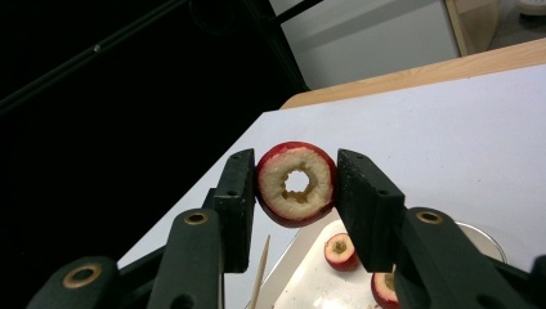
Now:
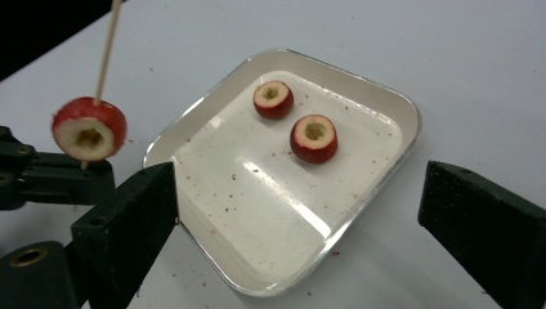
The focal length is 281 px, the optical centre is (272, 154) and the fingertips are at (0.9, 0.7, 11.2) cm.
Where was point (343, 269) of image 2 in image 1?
out of view
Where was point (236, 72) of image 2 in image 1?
[303, 229]
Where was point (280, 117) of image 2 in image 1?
[353, 269]
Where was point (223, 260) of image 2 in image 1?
out of view
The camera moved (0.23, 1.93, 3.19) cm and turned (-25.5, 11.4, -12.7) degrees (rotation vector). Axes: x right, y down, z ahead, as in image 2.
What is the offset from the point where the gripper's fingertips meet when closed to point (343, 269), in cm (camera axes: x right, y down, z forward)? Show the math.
In image 1: out of view, so can't triangulate
Depth by eye ≈ 14.6 cm
Right of the camera = (x - centre x) · depth / focal length = (343 - 272) · 14.6 / 281 = 3.7 cm
Down from the camera = (y - centre y) · depth / focal length = (269 - 154) · 14.6 / 281 = 6.0 cm
Offset = (right, down, depth) - fingertips = (3.7, 6.0, 14.6) - (0.9, 0.7, 11.2) = (2.8, 5.3, 3.4) cm
If I closed now, would that point be between the fingertips? no
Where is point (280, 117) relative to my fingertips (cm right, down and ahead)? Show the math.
In image 1: (353, 269)
Lens distortion: small
Without the rotation = (353, 269) rotated by (25.5, -11.4, 12.7) degrees = (280, 145)
Parallax in y = 145 - 117 = 28 px
Pixels from centre = 145 - 154 = -9 px
Depth = (focal length · move down - pixels from centre · move ahead) / parallax = (281 · 1.93 - (-9) · 3.19) / 28 = (542.33 - (-28.71)) / 28 = 571.04 / 28 = 20.4 cm
Right of the camera = (x - centre x) · depth / focal length = (280 - 272) · 20.4 / 281 = 0.6 cm
Down from the camera = (y - centre y) · depth / focal length = (117 - 154) · 20.4 / 281 = -2.7 cm
Offset = (right, down, depth) - fingertips = (0.6, -2.7, 20.4) - (0.9, 0.7, 11.2) = (-0.3, -3.4, 9.2) cm
If I closed now, would that point be between the fingertips? no
